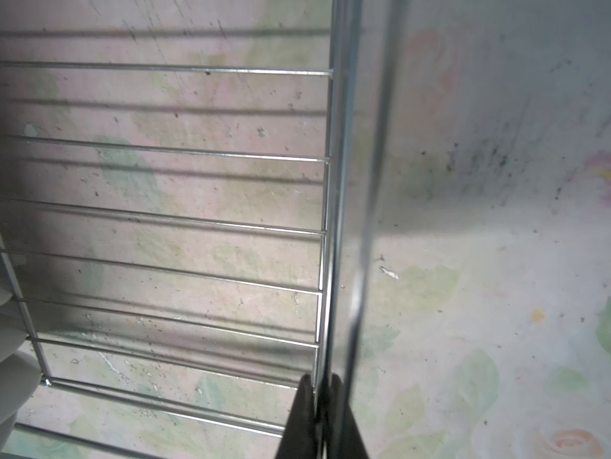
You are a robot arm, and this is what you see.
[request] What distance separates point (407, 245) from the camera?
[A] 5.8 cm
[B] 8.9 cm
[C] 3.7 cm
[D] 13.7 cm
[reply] [D]
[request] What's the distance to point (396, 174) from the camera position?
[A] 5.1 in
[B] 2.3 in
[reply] [A]
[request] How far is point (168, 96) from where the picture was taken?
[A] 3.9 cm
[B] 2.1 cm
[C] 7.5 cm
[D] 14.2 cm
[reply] [D]
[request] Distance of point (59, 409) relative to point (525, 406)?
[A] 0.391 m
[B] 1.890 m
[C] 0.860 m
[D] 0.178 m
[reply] [A]
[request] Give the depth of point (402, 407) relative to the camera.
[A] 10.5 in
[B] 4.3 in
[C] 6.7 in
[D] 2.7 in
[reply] [C]
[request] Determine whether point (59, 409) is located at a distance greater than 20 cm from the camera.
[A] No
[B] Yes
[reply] [B]
